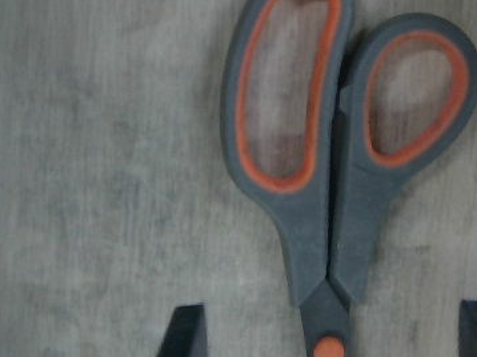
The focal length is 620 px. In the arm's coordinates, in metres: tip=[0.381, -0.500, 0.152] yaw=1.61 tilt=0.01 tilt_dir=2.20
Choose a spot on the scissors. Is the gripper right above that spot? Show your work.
Scissors: at (328, 208)
Spot straight below the gripper: (323, 282)
Gap right in the picture ≈ 0.002 m
Gap up in the picture ≈ 0.023 m
Picture right, in the arm's axes = (cos(yaw), sin(yaw)) = (cos(1.61), sin(1.61)) = (-0.039, 0.999)
Picture up, in the arm's axes = (-sin(yaw), cos(yaw)) = (-0.999, -0.039)
Move = gap right × picture right + gap up × picture up = 0.002 × (-0.039, 0.999) + 0.023 × (-0.999, -0.039) = (-0.023, 0.001) m
Goal = tip + move = (0.381, -0.500) + (-0.023, 0.001) = (0.358, -0.499) m
Distance to move = √((-0.023)² + 0.001²) = 0.023 m
Lined up (within 0.02 m)? 0.023 ≥ 0.02, so no
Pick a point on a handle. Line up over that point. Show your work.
Handle: at (296, 197)
Spot straight below the gripper: (323, 282)
Gap right in the picture ≈ -0.008 m
Gap up in the picture ≈ 0.028 m
Picture right, in the arm's axes = (cos(yaw), sin(yaw)) = (cos(1.61), sin(1.61)) = (-0.039, 0.999)
Picture up, in the arm's axes = (-sin(yaw), cos(yaw)) = (-0.999, -0.039)
Move = gap right × picture right + gap up × picture up = -0.008 × (-0.039, 0.999) + 0.028 × (-0.999, -0.039) = (-0.028, -0.009) m
Goal = tip + move = (0.381, -0.500) + (-0.028, -0.009) = (0.353, -0.509) m
Distance to move = √((-0.028)² + (-0.009)²) = 0.029 m
Lined up already (within 0.02 m)? 0.029 ≥ 0.02, so no
